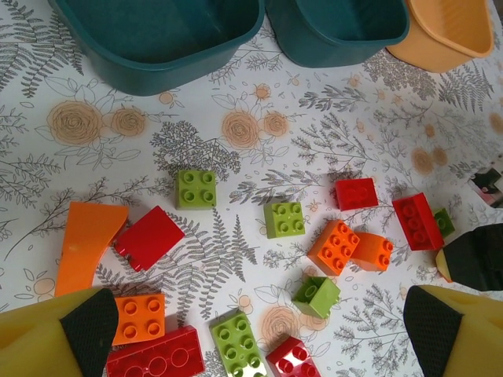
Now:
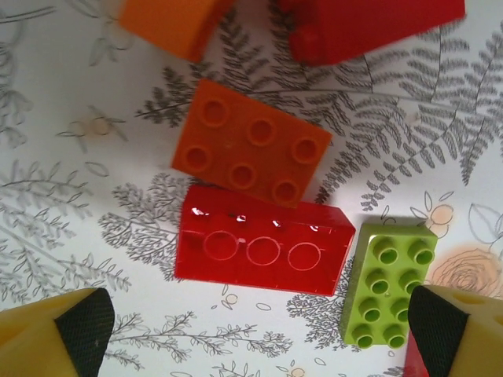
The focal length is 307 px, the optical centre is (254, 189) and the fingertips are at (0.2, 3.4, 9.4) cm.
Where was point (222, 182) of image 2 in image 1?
[122, 341]
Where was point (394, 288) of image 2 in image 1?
[241, 351]
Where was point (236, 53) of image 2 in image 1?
[108, 280]
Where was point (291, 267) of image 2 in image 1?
[175, 367]
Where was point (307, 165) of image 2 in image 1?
[158, 312]
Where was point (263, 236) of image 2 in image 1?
[154, 357]
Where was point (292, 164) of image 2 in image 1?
[151, 315]
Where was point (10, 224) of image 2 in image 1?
out of view
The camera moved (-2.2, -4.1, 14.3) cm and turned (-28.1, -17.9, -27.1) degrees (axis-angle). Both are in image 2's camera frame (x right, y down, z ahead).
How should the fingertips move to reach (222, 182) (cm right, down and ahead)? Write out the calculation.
In image 1: (122, 341)
Lens distortion: small
With the camera's turn undone = (122, 341) rotated by (28.1, 17.9, 27.1) degrees = (216, 135)
Shift in y = 135 - 182 = -47 px
Pixels from centre = 135 - 189 = -54 px
Depth = (focal length * move down - pixels from centre * move ahead) / shift = (307 * (-4.1) - (-54) * 14.3) / (-47) = (-1258.7 - (-772.2)) / (-47) = -486.5 / (-47) = 10.4 cm
Right of the camera = (x - centre x) * depth / focal length = (222 - 254) * 10.4 / 307 = -1.1 cm
Down from the camera = (y - centre y) * depth / focal length = (182 - 189) * 10.4 / 307 = -0.2 cm
From the fingertips = (right, down, depth) - fingertips = (-1.1, -0.2, 10.4) - (0.2, 3.4, 9.4) = (-1.3, -3.6, 1.0) cm
Between the fingers? no
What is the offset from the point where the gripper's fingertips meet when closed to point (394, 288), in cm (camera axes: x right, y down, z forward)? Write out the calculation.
In image 1: (241, 351)
Lens distortion: small
With the camera's turn undone = (241, 351) rotated by (28.1, 17.9, 27.1) degrees = (301, 193)
Shift in y = 193 - 288 = -95 px
Pixels from centre = 193 - 189 = 4 px
Depth = (focal length * move down - pixels from centre * move ahead) / shift = (307 * (-4.1) - 4 * 14.3) / (-95) = (-1258.7 - 57.2) / (-95) = -1315.9 / (-95) = 13.9 cm
Right of the camera = (x - centre x) * depth / focal length = (394 - 254) * 13.9 / 307 = 6.3 cm
Down from the camera = (y - centre y) * depth / focal length = (288 - 189) * 13.9 / 307 = 4.5 cm
From the fingertips = (right, down, depth) - fingertips = (6.3, 4.5, 13.9) - (0.2, 3.4, 9.4) = (6.1, 1.1, 4.5) cm
Between the fingers? no
